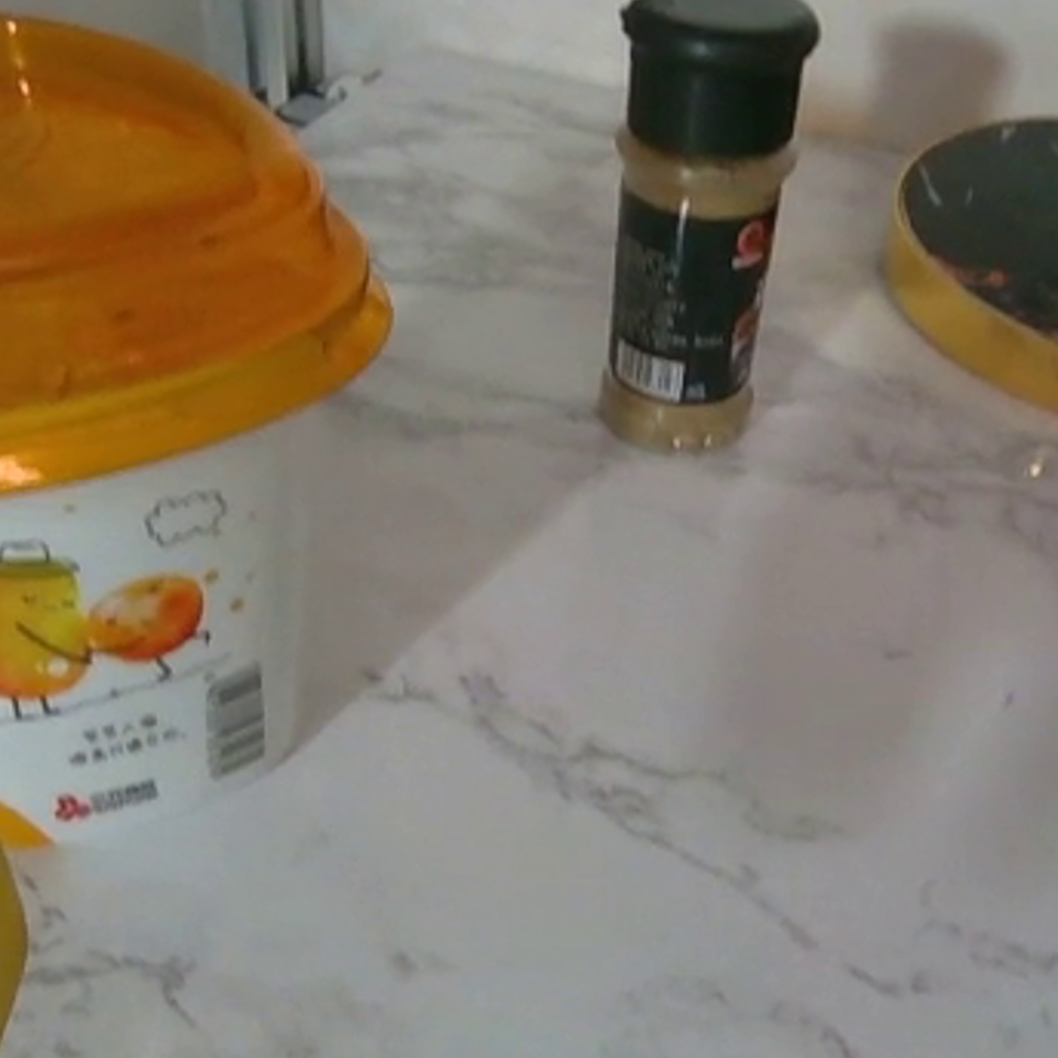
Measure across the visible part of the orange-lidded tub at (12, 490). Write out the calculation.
Actual span ≈ 12.9 cm
Opposite edges: (12, 19), (12, 841)
Span in the image = 841 − 19 = 822 px
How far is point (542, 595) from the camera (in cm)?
26.0
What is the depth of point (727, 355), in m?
0.290
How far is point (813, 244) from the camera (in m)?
0.401
